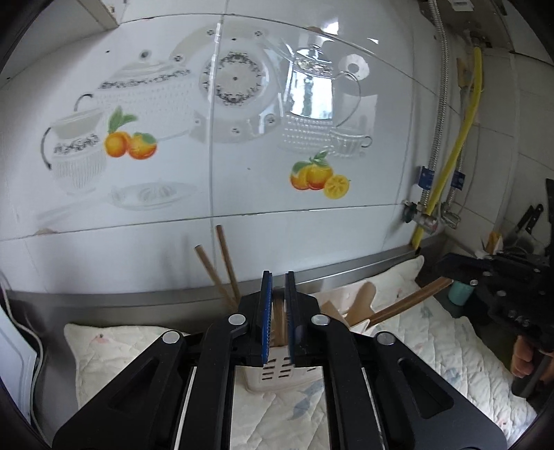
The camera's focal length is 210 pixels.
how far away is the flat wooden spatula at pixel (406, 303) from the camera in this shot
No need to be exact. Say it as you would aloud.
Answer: Eight inches.
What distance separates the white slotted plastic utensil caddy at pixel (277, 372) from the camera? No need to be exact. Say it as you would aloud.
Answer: Eight inches.
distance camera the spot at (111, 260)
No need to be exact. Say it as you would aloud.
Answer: Nine inches.
